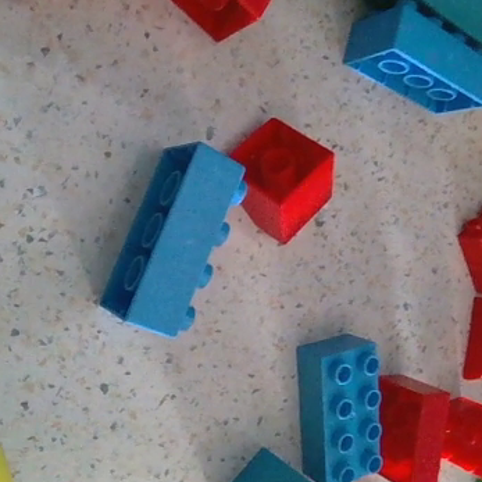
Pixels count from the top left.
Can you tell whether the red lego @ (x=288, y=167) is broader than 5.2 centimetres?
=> no
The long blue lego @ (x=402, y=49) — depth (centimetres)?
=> 21.6
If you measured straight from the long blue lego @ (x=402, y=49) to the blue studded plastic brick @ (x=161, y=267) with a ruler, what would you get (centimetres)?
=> 13.2
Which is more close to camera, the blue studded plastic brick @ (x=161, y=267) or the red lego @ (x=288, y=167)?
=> blue studded plastic brick
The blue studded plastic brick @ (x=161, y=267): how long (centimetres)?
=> 6.3
